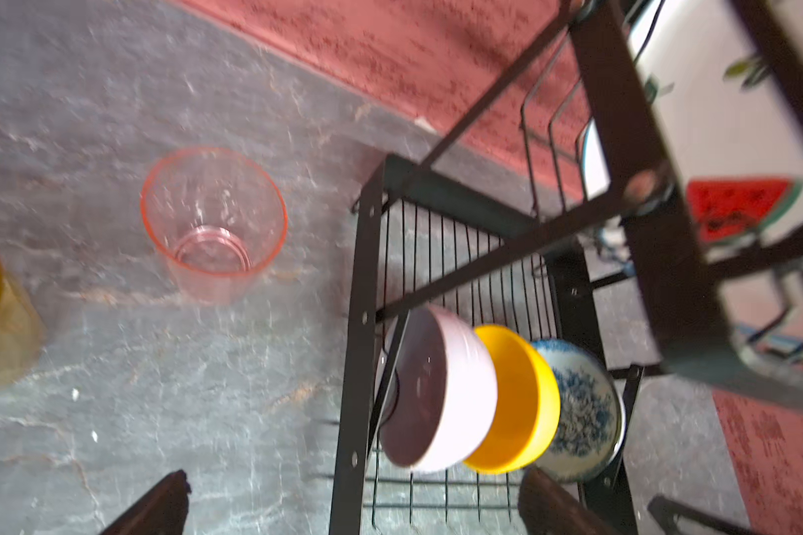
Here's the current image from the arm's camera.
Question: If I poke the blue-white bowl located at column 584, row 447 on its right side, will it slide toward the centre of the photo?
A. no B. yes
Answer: B

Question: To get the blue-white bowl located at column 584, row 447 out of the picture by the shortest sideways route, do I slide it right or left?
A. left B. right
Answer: B

